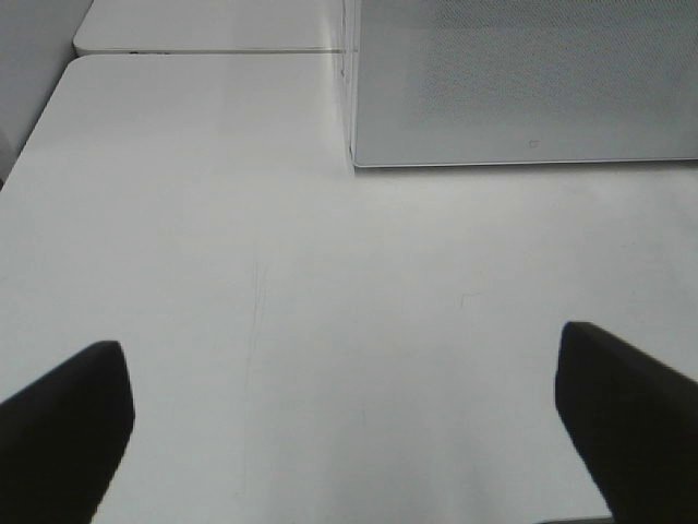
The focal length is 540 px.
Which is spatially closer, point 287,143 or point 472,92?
point 472,92

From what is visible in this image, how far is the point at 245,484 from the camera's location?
355 mm

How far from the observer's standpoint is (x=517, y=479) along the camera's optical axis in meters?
0.357

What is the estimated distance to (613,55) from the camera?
18.39 inches

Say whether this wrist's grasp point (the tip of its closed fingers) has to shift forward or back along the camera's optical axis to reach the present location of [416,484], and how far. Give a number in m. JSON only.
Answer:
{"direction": "forward", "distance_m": 0.235}

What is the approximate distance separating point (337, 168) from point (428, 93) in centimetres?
12.9

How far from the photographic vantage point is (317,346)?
0.424 m

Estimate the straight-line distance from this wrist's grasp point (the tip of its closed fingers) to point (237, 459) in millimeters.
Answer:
282

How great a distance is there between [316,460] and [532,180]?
34.9 cm

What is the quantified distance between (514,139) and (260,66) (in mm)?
347

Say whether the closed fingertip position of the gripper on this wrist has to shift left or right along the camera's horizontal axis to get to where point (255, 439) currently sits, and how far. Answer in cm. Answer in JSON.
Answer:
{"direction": "left", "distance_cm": 6.3}

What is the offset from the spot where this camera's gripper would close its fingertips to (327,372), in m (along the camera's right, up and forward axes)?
(-0.015, -0.070, 0.288)

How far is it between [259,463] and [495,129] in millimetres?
360

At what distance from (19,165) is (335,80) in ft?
1.201

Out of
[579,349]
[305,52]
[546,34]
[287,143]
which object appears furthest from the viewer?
[305,52]

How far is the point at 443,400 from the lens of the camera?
0.394m

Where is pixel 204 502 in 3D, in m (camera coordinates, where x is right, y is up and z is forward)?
(-0.091, -0.169, 0.347)

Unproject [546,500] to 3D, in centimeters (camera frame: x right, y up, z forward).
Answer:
(12.8, -16.8, 34.9)

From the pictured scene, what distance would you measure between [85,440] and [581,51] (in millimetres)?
482

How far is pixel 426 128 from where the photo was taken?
1.671 feet

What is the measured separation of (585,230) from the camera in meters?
0.505

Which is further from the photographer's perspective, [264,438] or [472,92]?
[472,92]

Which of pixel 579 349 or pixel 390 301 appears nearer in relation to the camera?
pixel 579 349

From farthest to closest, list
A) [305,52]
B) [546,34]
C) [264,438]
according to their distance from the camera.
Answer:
[305,52]
[546,34]
[264,438]

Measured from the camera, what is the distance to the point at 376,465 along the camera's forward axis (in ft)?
1.191

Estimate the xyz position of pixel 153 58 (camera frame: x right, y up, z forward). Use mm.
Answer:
(-253, 234, 707)

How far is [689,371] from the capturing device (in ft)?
1.343
